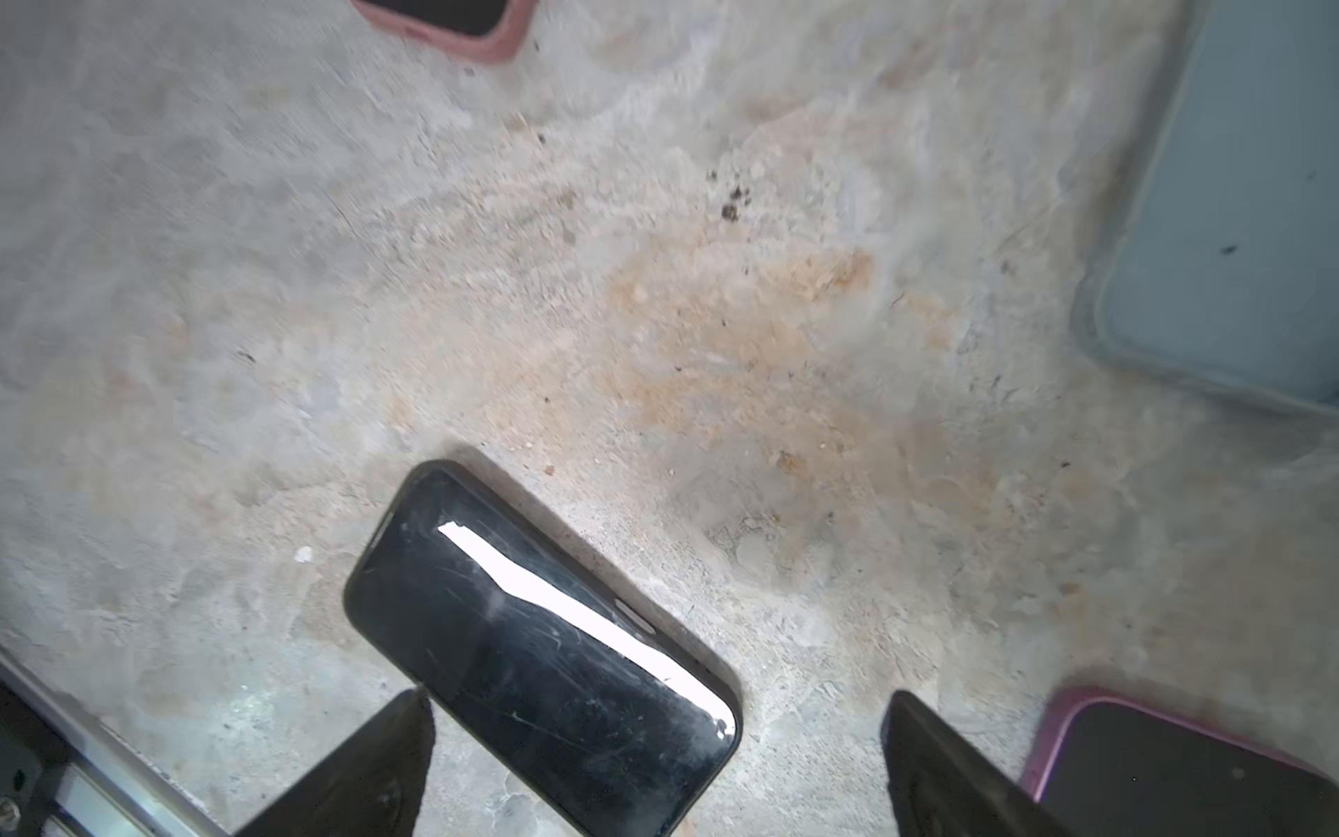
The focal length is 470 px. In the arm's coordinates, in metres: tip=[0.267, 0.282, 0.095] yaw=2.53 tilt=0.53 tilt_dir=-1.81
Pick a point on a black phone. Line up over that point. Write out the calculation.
Black phone: pixel (574, 690)
Spot straight below the gripper: (684, 603)
Gap right in the image ≈ -0.039 m
Gap up in the image ≈ -0.030 m
Image right, in the arm's axes = (cos(yaw), sin(yaw)) = (cos(2.53), sin(2.53)) = (-0.819, 0.574)
Image up, in the arm's axes = (-sin(yaw), cos(yaw)) = (-0.574, -0.819)
Move = gap right · image right + gap up · image up = -0.039 · (-0.819, 0.574) + (-0.030) · (-0.574, -0.819) = (0.049, 0.002) m
Target = tip + move = (0.267, 0.282) + (0.049, 0.002) = (0.316, 0.284) m
Length of the move = √(0.049² + 0.002²) = 0.049 m
Lined up before the move (within 0.02 m)? 0.049 ≥ 0.02, so no
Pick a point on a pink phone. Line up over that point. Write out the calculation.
Pink phone: pixel (476, 30)
Spot straight below the gripper: (684, 603)
Gap right in the image ≈ -0.070 m
Gap up in the image ≈ 0.193 m
Image right, in the arm's axes = (cos(yaw), sin(yaw)) = (cos(2.53), sin(2.53)) = (-0.819, 0.574)
Image up, in the arm's axes = (-sin(yaw), cos(yaw)) = (-0.574, -0.819)
Move = gap right · image right + gap up · image up = -0.070 · (-0.819, 0.574) + 0.193 · (-0.574, -0.819) = (-0.053, -0.198) m
Target = tip + move = (0.267, 0.282) + (-0.053, -0.198) = (0.214, 0.084) m
Length of the move = √((-0.053)² + (-0.198)²) = 0.205 m
Lined up before the move (within 0.02 m)? 0.205 ≥ 0.02, so no
